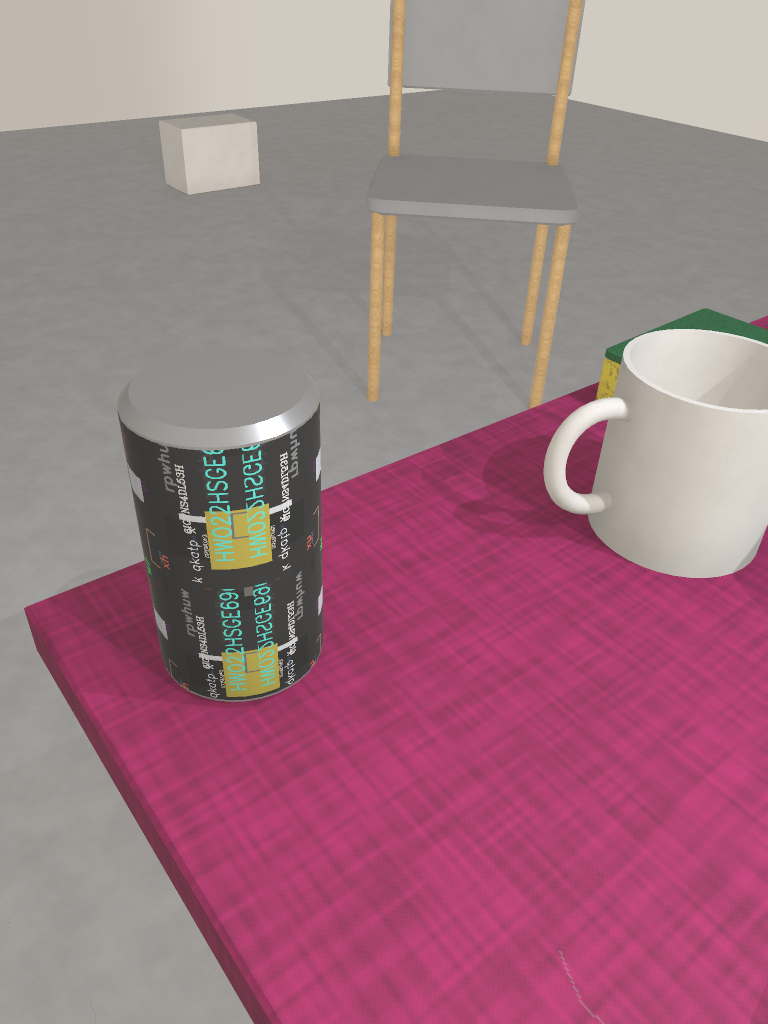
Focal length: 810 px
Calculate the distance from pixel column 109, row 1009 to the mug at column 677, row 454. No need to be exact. 83 cm.
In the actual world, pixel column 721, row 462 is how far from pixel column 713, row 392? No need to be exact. 8 cm.
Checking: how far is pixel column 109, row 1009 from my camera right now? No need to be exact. 83 cm.
